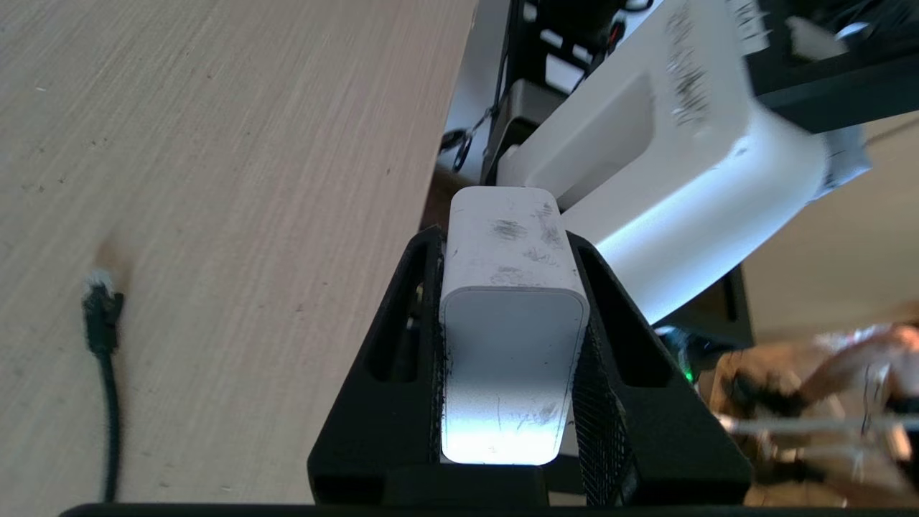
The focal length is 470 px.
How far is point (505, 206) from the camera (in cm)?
11.9
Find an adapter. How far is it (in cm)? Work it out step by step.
Position in the image: (511, 337)
Edges: (442, 324), (585, 328)
Apparent size = √((585 - 442)² + (328 - 324)²) = 143 px
Actual size ≈ 3.0 cm
Distance from the camera = focal length × actual size / apparent size = 470 × 3.0 / 143 = 9.9 cm
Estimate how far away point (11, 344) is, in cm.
23.0
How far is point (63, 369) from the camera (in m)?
0.236
